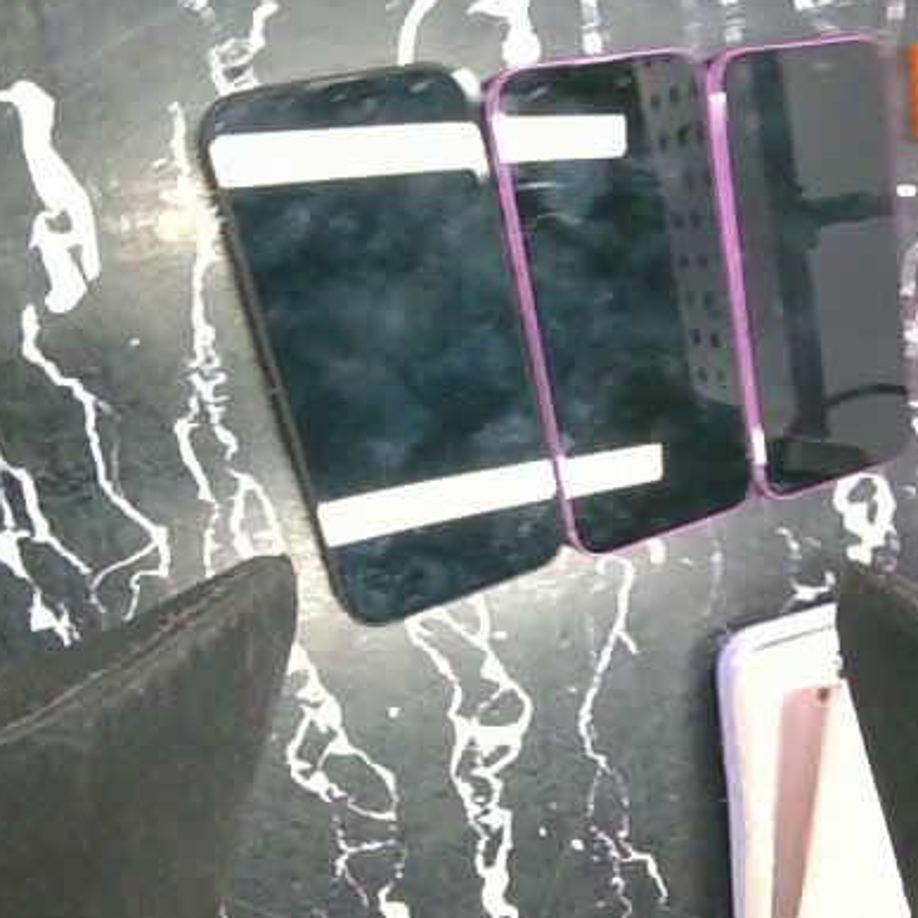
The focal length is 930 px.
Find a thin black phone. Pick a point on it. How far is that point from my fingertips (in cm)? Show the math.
Where the fingertips would meet: pixel (564, 582), depth ≈ 14.9 cm
Thin black phone: pixel (353, 190), depth ≈ 24.1 cm
Forward = object depth − fingertip depth = 24.1 − 14.9 = 9.2 cm
Right of the fingertips ≈ -5.6 cm
Down from the fingertips ≈ -9.1 cm
Distance = √(forward² + right² + down²) = √(9.2² + (-5.6)² + (-9.1)²) = 14.1 cm
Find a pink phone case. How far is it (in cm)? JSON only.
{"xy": [718, 136], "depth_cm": 28.5}
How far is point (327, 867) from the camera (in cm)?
27.7
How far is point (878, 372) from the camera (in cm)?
33.1
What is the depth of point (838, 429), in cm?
32.4
